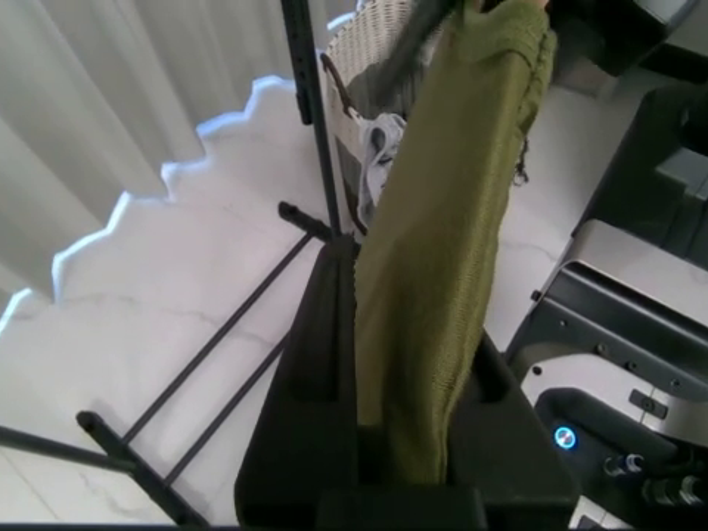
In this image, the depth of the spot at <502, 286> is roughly 118.4 cm.
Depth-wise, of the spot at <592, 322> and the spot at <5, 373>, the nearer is the spot at <592, 322>.
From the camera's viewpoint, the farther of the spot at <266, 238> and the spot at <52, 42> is the spot at <266, 238>.
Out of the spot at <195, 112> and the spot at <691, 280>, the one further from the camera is the spot at <195, 112>.
